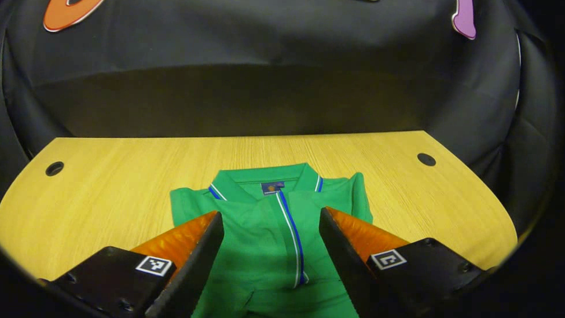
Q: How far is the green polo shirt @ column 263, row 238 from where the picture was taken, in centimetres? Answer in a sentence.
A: Looking through the camera, the green polo shirt @ column 263, row 238 is about 17.3 centimetres away.
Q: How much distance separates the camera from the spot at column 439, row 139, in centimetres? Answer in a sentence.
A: From the viewpoint of this photo, the spot at column 439, row 139 is 37.2 centimetres away.
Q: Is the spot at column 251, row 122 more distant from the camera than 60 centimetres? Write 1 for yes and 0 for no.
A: 0
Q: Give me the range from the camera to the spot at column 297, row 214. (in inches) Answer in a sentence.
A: Seen from the camera, the spot at column 297, row 214 lies at a depth of 7.6 inches.
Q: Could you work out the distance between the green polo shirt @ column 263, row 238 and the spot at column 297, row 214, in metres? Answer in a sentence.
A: The vector from the green polo shirt @ column 263, row 238 to the spot at column 297, row 214 has a length of 0.047 metres.
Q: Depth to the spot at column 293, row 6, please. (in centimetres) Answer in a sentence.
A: From the lens, the spot at column 293, row 6 is about 17.2 centimetres away.
